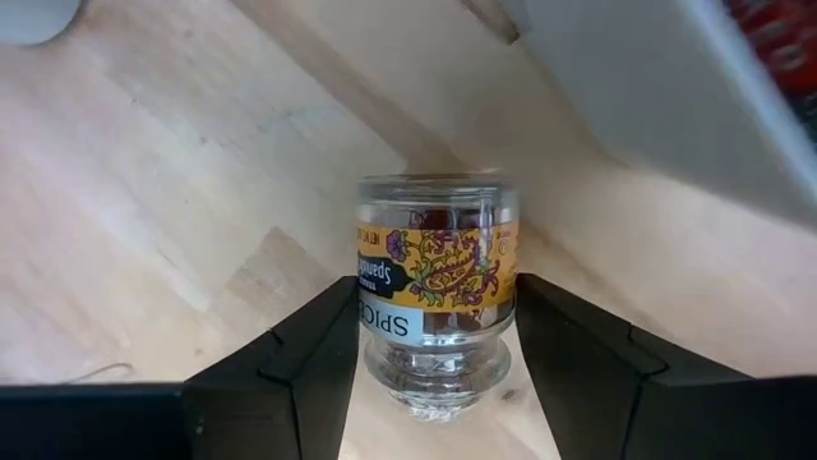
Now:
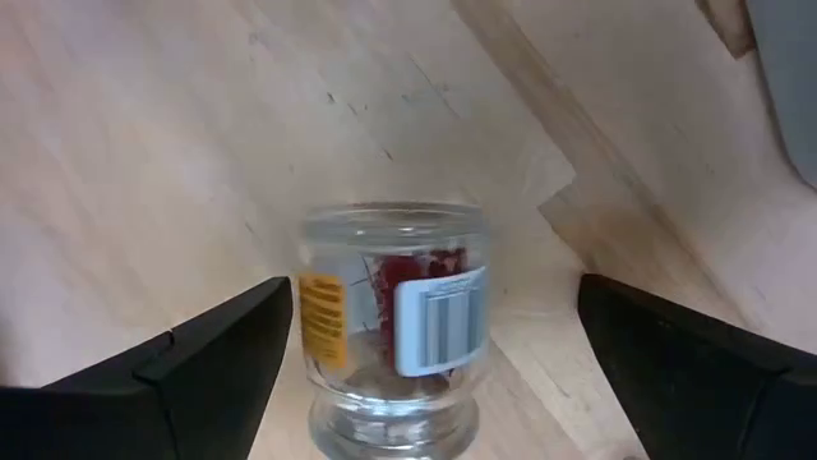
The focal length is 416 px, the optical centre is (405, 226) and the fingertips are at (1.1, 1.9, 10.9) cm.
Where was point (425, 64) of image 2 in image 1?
[271, 98]
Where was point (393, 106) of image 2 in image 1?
[254, 137]
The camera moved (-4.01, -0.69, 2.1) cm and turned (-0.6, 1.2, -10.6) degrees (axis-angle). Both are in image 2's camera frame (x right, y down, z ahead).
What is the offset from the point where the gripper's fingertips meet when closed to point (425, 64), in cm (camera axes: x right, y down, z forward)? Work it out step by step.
In image 1: (271, 98)
Lens distortion: small
With the camera's turn undone = (271, 98) rotated by (0.6, -1.2, 10.6) degrees = (287, 69)
Disparity in x = 287 − 425 = -138 px
Pixels from centre = 287 − 405 = -118 px
Depth = (focal length × move right − pixels from centre × move ahead) / disparity = (416 × (-4.01) − (-118) × 2.1) / (-138) = (-1668.16 − (-247.8)) / (-138) = -1420.36 / (-138) = 10.3 cm
Right of the camera = (x − centre x) × depth / focal length = (425 − 405) × 10.3 / 416 = 0.5 cm
Down from the camera = (y − centre y) × depth / focal length = (64 − 226) × 10.3 / 416 = -4.0 cm
Offset = (right, down, depth) − fingertips = (0.5, -4.0, 10.3) − (1.1, 1.9, 10.9) = (-0.6, -5.9, -0.6) cm
Would the fingertips close on that exact spot? no
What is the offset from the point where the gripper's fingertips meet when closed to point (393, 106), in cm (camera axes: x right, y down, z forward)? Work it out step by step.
In image 1: (254, 137)
Lens distortion: small
With the camera's turn undone = (254, 137) rotated by (0.6, -1.2, 10.6) degrees = (263, 104)
Disparity in x = 263 − 393 = -130 px
Pixels from centre = 263 − 405 = -142 px
Depth = (focal length × move right − pixels from centre × move ahead) / disparity = (416 × (-4.01) − (-142) × 2.1) / (-130) = (-1668.16 − (-298.2)) / (-130) = -1369.96 / (-130) = 10.5 cm
Right of the camera = (x − centre x) × depth / focal length = (393 − 405) × 10.5 / 416 = -0.3 cm
Down from the camera = (y − centre y) × depth / focal length = (106 − 226) × 10.5 / 416 = -3.0 cm
Offset = (right, down, depth) − fingertips = (-0.3, -3.0, 10.5) − (1.1, 1.9, 10.9) = (-1.4, -4.9, -0.4) cm
Would the fingertips close on that exact spot? no
